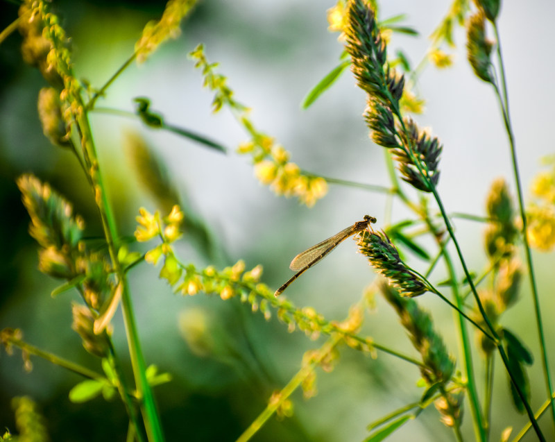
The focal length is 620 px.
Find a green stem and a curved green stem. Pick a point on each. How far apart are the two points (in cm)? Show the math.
Green stem: pixel (459, 305), depth ≈ 19.7 cm
Curved green stem: pixel (109, 82), depth ≈ 17.9 cm
Difference in the image plane ≈ 12.5 cm
Depth difference = 19.7 - 17.9 = 1.8 cm
Distance = √(difference in the image plane² + depth difference²) = √(12.5² + 1.8²) = 12.6 cm
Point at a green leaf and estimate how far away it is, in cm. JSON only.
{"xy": [517, 379], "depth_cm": 17.8}
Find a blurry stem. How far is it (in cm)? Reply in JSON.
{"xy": [485, 314], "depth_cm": 14.5}
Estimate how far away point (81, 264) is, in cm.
16.8
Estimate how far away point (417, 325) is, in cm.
17.1
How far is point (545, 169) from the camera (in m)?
0.242
